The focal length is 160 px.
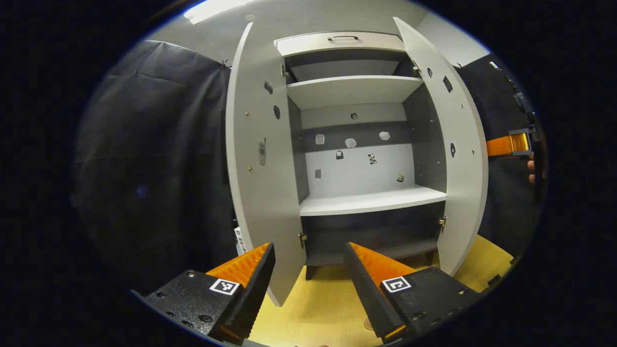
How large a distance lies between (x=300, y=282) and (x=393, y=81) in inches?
35.01

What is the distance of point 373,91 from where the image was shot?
1.662ft

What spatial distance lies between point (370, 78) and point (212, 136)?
754 mm

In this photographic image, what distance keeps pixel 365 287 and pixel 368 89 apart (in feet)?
2.097

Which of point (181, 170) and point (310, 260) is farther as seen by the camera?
point (181, 170)

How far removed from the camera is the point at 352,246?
0.430 ft

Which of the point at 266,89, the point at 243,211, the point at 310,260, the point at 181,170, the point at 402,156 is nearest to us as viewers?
the point at 243,211

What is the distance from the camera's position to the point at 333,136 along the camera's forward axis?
26.74 inches

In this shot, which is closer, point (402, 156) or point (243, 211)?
point (243, 211)

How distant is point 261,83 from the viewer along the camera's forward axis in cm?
27.3

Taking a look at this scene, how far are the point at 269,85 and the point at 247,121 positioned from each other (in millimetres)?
163

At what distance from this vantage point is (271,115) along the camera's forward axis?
0.321 m

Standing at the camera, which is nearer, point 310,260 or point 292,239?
point 292,239

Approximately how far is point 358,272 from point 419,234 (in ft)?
1.872

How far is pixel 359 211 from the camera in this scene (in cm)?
41.9

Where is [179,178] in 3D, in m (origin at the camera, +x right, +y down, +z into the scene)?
(-0.548, 0.022, 0.516)

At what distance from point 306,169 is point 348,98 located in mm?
393

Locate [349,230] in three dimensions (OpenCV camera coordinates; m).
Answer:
(0.180, 0.281, 0.639)

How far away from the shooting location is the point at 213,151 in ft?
2.274

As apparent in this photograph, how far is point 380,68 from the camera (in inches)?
20.92

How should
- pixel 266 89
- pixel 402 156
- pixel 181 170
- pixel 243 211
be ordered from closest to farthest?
1. pixel 243 211
2. pixel 266 89
3. pixel 181 170
4. pixel 402 156

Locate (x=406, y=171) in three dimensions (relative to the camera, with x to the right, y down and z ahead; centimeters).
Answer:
(45.3, -1.4, 63.9)

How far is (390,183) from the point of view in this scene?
2.165 ft
